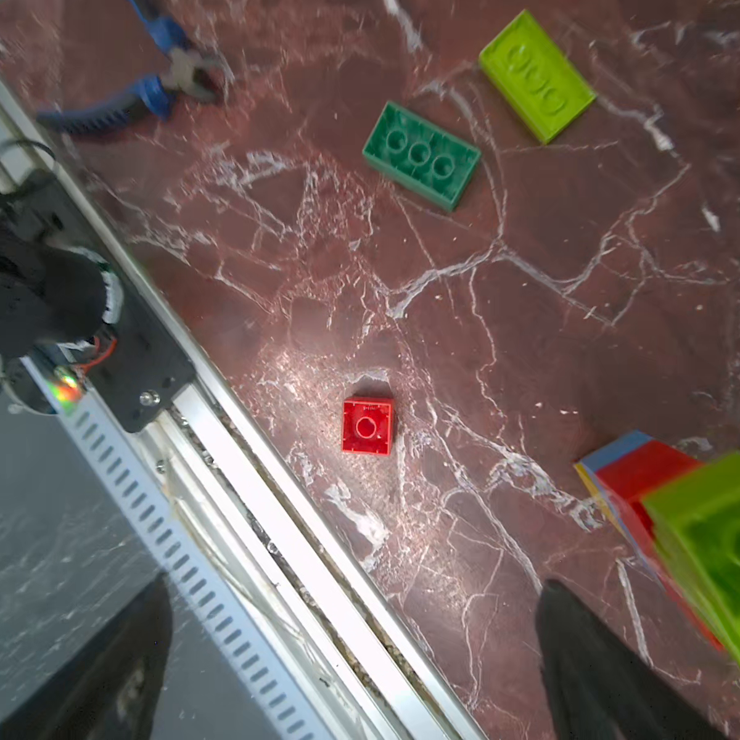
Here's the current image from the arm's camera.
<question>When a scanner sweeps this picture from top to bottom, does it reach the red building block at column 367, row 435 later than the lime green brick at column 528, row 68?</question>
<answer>Yes.</answer>
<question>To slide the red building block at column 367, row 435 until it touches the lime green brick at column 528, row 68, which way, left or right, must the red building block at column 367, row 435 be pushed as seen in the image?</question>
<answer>Right.</answer>
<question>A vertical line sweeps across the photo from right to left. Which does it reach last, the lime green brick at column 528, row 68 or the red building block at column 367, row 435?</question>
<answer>The red building block.</answer>
